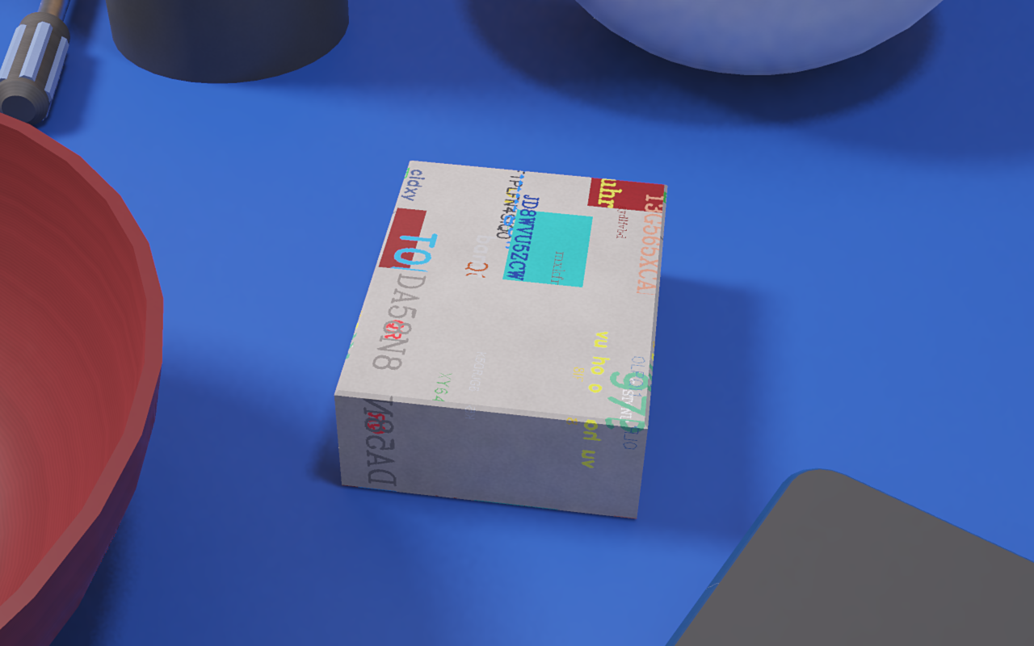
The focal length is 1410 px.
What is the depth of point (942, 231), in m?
0.383
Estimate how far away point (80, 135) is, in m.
0.407
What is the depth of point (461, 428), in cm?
29.1
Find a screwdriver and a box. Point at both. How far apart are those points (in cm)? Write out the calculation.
Screwdriver: pixel (35, 63), depth ≈ 40.7 cm
Box: pixel (507, 341), depth ≈ 30.2 cm
Difference across the image ≈ 15.8 cm
Depth difference = 40.7 - 30.2 = 10.5 cm
Total distance = √(difference across the image² + depth difference²) = √(15.8² + 10.5²) = 19.0 cm
